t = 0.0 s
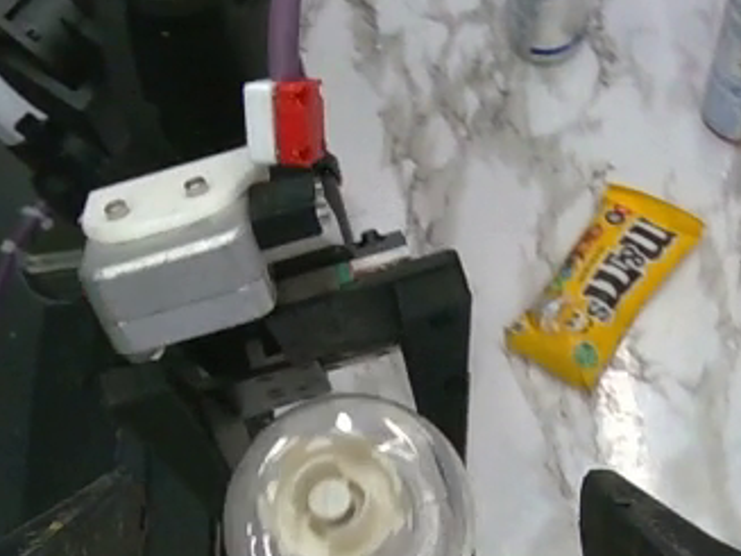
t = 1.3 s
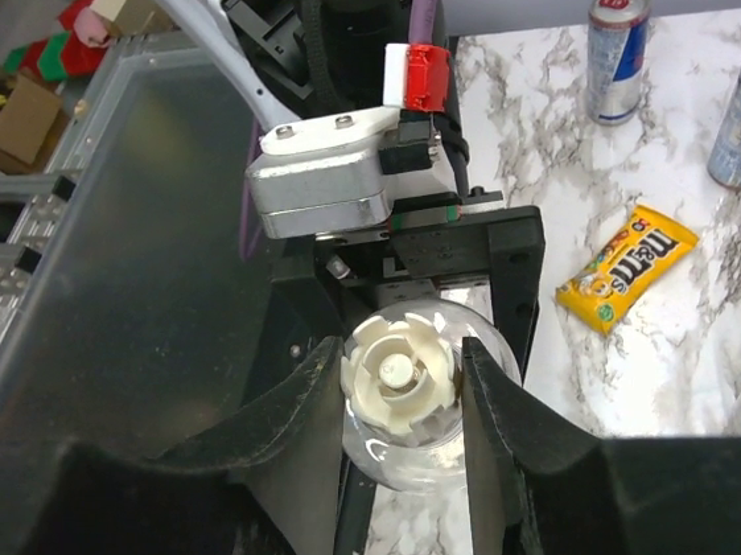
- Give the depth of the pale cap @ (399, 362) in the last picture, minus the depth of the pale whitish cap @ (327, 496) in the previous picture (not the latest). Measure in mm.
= -54
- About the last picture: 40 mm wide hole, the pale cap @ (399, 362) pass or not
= Yes
